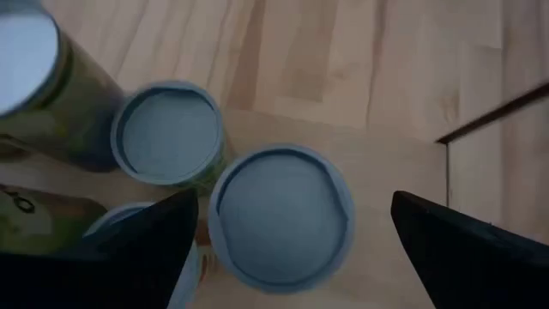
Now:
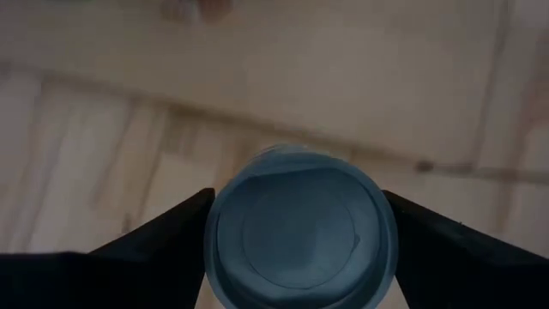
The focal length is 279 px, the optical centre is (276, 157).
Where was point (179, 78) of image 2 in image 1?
out of view
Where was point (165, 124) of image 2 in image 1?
out of view
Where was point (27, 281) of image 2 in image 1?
on the gripper
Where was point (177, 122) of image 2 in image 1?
out of view
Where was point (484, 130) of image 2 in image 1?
out of view
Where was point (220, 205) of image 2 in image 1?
moved
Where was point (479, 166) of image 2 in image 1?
out of view
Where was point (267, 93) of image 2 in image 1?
out of view
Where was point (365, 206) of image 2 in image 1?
moved
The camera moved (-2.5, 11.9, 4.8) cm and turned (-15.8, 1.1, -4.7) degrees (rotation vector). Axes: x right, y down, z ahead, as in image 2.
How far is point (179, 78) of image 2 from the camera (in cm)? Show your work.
In image 1: out of view, so can't triangulate
Estimated depth ~ 15.6 cm
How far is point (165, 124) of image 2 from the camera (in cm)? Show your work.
In image 1: out of view, so can't triangulate
Estimated depth ~ 19.9 cm
